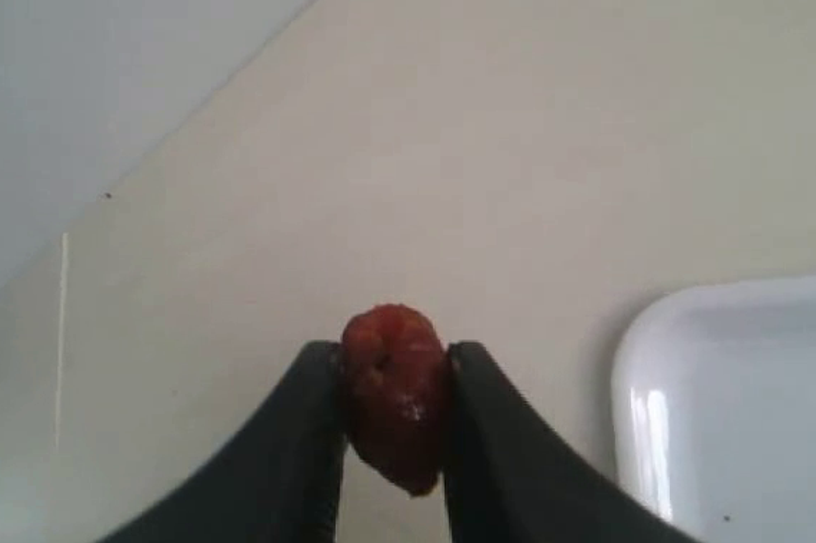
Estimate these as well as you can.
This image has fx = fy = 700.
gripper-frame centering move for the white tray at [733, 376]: 9.5 centimetres right and 4.3 centimetres down.
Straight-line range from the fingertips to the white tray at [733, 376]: 12.3 centimetres.
